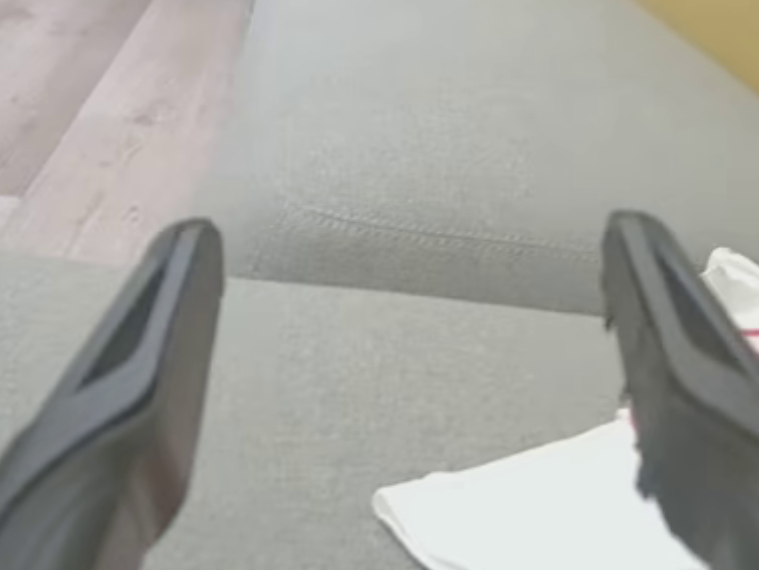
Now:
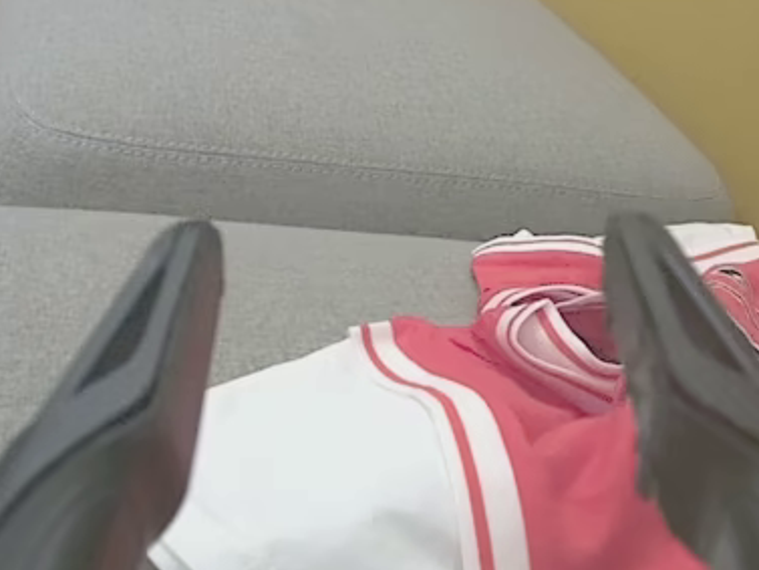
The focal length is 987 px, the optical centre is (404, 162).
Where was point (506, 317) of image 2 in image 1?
out of view
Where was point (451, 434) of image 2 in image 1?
hidden
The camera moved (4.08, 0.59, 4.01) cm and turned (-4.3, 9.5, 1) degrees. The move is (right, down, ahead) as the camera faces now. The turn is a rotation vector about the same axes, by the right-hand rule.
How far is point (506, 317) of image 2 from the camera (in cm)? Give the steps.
Match in image 1: out of view, so can't triangulate
Estimated depth ~ 36.7 cm
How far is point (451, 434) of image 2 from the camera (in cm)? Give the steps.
Match in image 1: hidden, so can't triangulate
Estimated depth ~ 28.5 cm
